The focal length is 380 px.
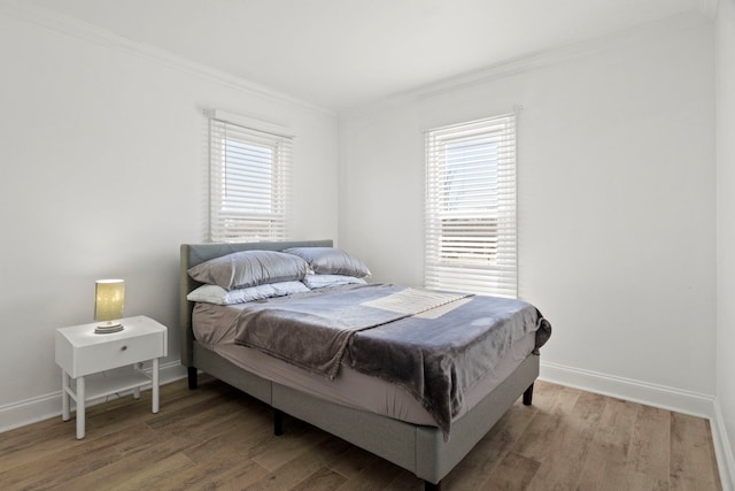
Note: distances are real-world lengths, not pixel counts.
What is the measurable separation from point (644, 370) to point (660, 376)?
94 mm

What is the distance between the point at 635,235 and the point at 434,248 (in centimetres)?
167

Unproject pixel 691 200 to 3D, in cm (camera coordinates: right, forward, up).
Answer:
(218, 258, 30)

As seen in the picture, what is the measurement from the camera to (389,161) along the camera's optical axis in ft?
13.8

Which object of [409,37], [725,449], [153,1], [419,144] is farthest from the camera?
[419,144]

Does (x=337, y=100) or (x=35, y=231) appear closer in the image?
(x=35, y=231)

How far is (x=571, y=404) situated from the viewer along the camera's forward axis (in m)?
2.74

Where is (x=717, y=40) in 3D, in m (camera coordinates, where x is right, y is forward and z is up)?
(2.19, 2.41, 1.28)

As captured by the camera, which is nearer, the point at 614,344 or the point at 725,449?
the point at 725,449

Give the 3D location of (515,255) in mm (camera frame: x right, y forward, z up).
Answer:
(1278, 3328, -89)

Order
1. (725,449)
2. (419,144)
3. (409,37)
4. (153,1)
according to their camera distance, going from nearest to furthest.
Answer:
1. (725,449)
2. (153,1)
3. (409,37)
4. (419,144)

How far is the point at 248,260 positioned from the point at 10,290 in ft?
4.74

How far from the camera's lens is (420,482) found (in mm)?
1881

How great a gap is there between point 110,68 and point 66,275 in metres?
1.52

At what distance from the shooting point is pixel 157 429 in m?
2.39

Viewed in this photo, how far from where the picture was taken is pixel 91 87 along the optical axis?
2730 mm

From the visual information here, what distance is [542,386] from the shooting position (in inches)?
121

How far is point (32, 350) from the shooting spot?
251cm

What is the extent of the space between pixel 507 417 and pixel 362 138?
3191 mm

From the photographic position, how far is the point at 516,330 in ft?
7.56

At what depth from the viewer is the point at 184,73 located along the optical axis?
3221 millimetres

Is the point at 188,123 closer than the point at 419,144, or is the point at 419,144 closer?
the point at 188,123

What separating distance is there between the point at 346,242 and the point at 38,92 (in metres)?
3.00
